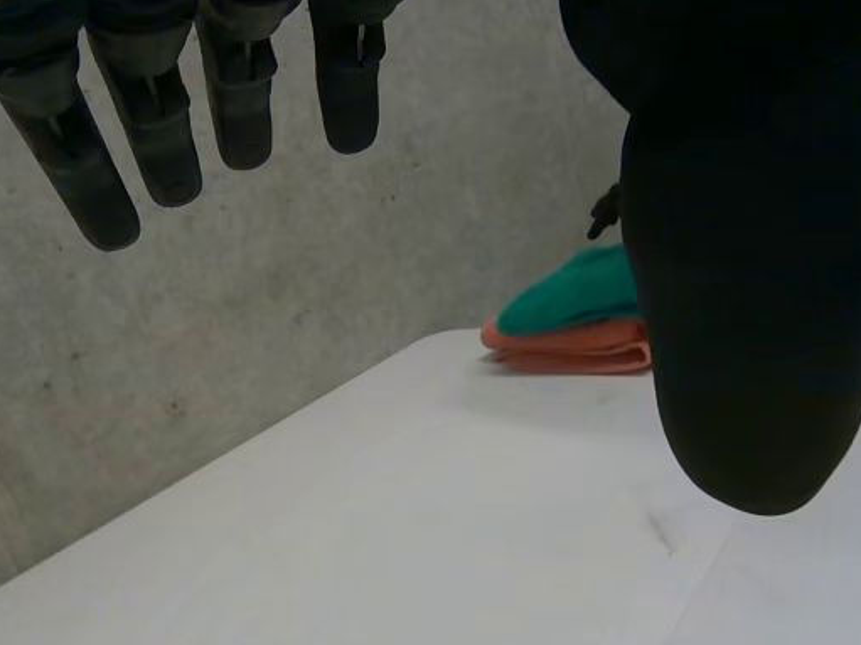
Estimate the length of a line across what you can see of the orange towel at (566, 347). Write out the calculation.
Physical size ≈ 4.4 cm
Edges: (566, 330), (566, 373)
Size in the image = 373 - 330 = 43 px
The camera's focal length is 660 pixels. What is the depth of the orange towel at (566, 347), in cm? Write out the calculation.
Depth = focal length × physical size / size in the image = 660 × 4.4 / 43 = 67.5 cm
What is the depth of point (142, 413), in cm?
70.1
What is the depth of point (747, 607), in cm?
32.2
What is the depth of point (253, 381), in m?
0.798
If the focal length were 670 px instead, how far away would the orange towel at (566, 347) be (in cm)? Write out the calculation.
Depth = focal length × physical size / size in the image = 670 × 4.4 / 43 = 68.6 cm
